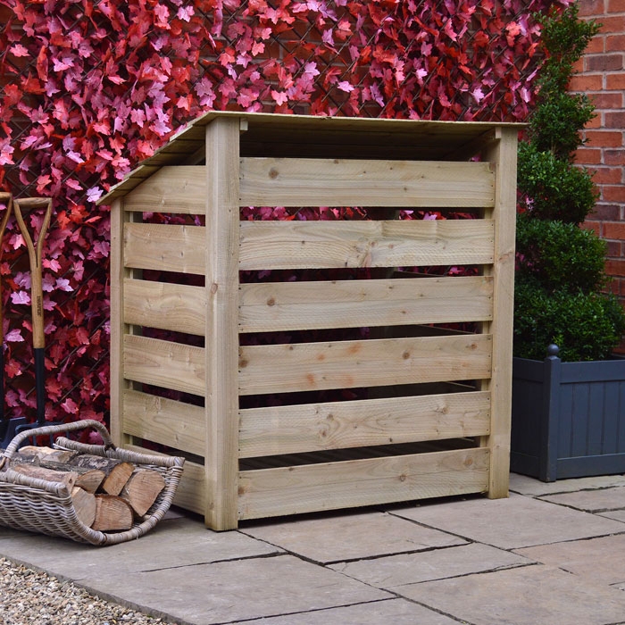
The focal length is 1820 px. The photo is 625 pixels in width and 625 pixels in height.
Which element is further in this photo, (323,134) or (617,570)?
(323,134)

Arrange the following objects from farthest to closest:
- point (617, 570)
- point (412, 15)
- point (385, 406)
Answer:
point (412, 15)
point (385, 406)
point (617, 570)

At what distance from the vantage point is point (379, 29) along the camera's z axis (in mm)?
7981

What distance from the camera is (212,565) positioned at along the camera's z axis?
535cm

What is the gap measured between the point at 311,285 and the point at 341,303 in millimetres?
150

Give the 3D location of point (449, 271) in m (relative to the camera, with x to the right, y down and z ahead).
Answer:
(0.63, -0.19, 8.33)

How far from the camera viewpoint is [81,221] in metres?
7.03

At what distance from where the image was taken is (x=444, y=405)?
259 inches

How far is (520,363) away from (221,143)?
2081 millimetres

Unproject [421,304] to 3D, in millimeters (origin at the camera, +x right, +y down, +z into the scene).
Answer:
(388, -30, 6470)

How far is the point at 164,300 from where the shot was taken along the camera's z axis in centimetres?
633

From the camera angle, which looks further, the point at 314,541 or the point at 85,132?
the point at 85,132

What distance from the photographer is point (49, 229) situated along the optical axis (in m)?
7.04

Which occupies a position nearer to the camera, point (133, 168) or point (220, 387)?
point (220, 387)

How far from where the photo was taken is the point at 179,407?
6.24m

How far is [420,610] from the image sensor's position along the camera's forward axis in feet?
15.6

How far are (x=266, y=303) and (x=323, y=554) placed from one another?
889mm

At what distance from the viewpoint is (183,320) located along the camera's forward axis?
6153 millimetres

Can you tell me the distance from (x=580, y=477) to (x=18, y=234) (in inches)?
96.5

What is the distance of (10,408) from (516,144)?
217cm

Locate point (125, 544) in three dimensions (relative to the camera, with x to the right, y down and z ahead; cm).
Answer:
(-59, 73, 572)

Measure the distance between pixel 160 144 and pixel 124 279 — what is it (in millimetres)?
745

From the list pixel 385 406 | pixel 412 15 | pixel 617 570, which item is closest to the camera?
pixel 617 570
